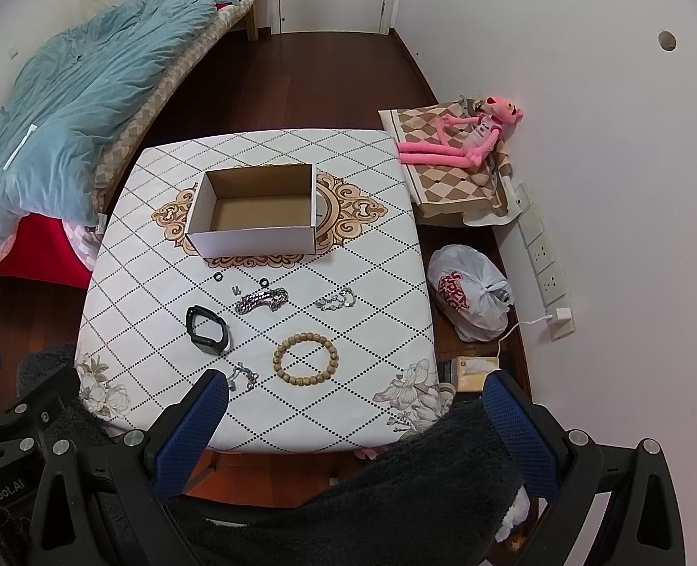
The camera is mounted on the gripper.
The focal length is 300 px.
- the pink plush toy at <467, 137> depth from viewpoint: 839 mm.
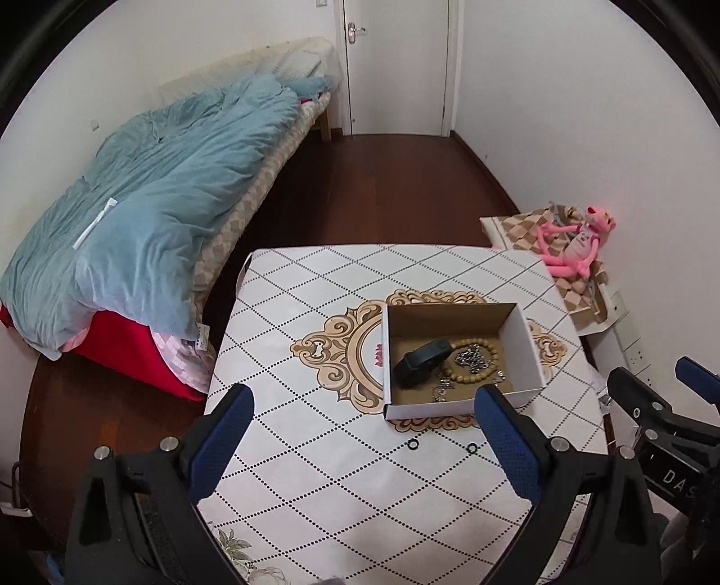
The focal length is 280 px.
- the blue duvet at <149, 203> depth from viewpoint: 371 mm.
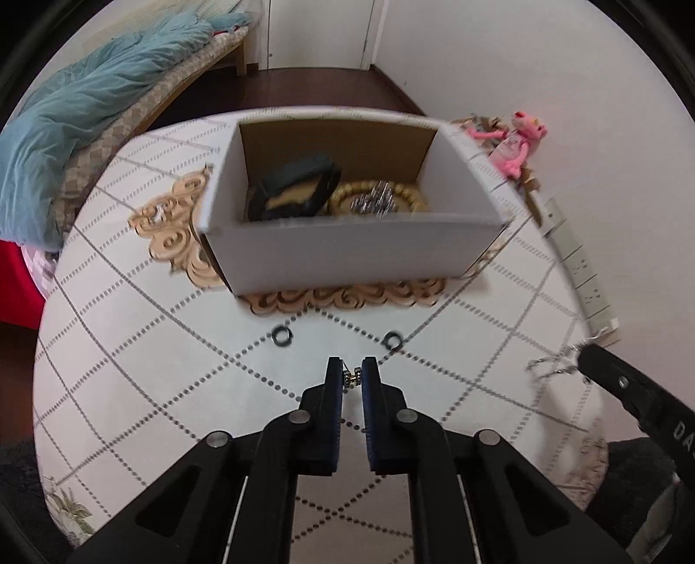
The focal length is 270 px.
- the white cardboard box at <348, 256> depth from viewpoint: 157 mm.
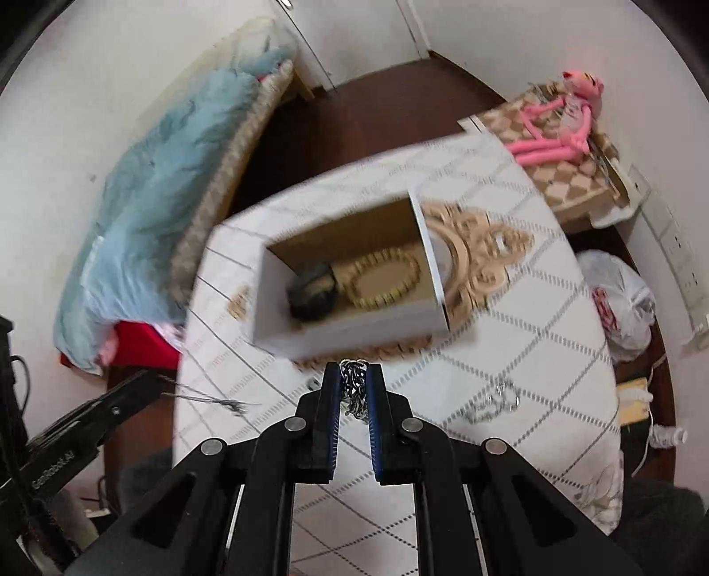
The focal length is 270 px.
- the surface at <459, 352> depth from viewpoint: 237 mm.
